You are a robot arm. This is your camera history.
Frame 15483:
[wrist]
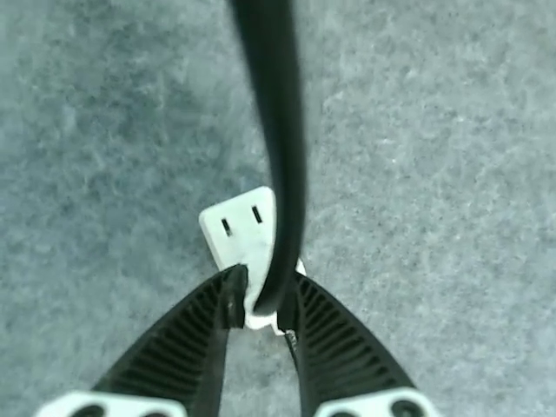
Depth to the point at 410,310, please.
Approximately 0.130 m.
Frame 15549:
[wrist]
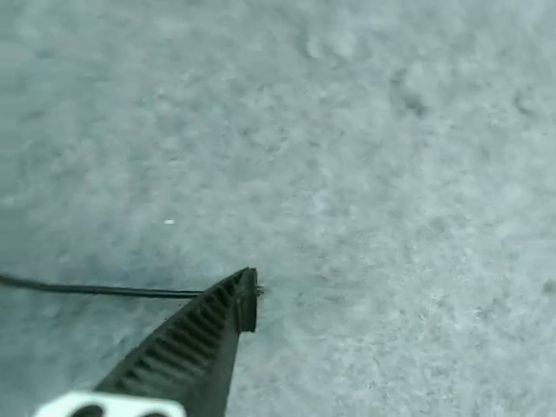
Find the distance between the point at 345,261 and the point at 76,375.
Approximately 0.126 m.
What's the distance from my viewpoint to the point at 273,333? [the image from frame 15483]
Approximately 0.130 m.
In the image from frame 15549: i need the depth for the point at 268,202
Approximately 0.173 m.
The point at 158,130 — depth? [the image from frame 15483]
Approximately 0.117 m.
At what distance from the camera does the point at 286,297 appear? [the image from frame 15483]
Approximately 0.115 m.
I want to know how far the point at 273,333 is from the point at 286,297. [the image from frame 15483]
Approximately 0.022 m.
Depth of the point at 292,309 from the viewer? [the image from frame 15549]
Approximately 0.174 m.
